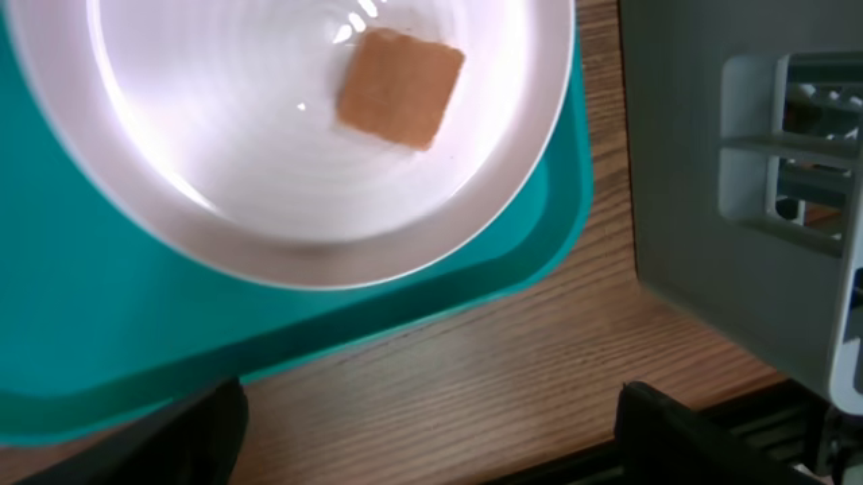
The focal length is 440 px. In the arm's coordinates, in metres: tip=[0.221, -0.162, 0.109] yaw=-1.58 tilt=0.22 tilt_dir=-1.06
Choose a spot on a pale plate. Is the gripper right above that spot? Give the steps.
Pale plate: pixel (186, 86)
Where the gripper would land: (384, 236)
Gap right in the image ~ -0.073 m
Gap up in the image ~ 0.063 m
Image right, in the arm's axes = (cos(yaw), sin(yaw)) = (cos(-1.58), sin(-1.58)) = (-0.009, -1.000)
Image up, in the arm's axes = (-sin(yaw), cos(yaw)) = (1.000, -0.009)
Move = gap right * image right + gap up * image up = -0.073 * (-0.009, -1.000) + 0.063 * (1.000, -0.009) = (0.064, 0.072) m
Goal = tip + move = (0.221, -0.162) + (0.064, 0.072) = (0.285, -0.090) m
Distance to move = sqrt(0.064**2 + 0.072**2) = 0.096 m
Lined up (within 0.02 m)? 0.096 >= 0.02, so no
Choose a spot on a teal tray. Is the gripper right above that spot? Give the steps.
Teal tray: pixel (132, 325)
Where the gripper would land: (384, 236)
Gap right in the image ~ -0.115 m
Gap up in the image ~ -0.039 m
Image right, in the arm's axes = (cos(yaw), sin(yaw)) = (cos(-1.58), sin(-1.58)) = (-0.009, -1.000)
Image up, in the arm's axes = (-sin(yaw), cos(yaw)) = (1.000, -0.009)
Move = gap right * image right + gap up * image up = -0.115 * (-0.009, -1.000) + (-0.039) * (1.000, -0.009) = (-0.038, 0.115) m
Goal = tip + move = (0.221, -0.162) + (-0.038, 0.115) = (0.183, -0.047) m
Distance to move = sqrt((-0.038)**2 + 0.115**2) = 0.121 m
Lined up (within 0.02 m)? 0.121 >= 0.02, so no
